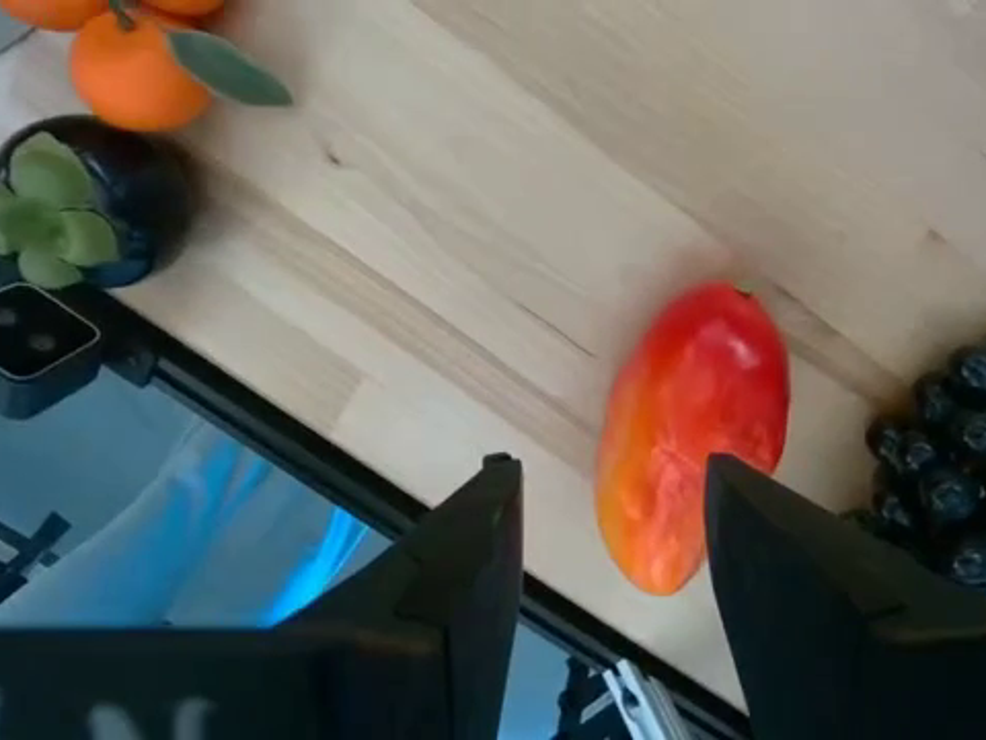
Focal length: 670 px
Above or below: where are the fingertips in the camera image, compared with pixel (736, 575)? Above
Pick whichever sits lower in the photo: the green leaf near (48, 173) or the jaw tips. The jaw tips
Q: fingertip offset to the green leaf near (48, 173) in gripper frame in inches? Left: 6.9 in; up: 1.5 in; forward: 5.1 in
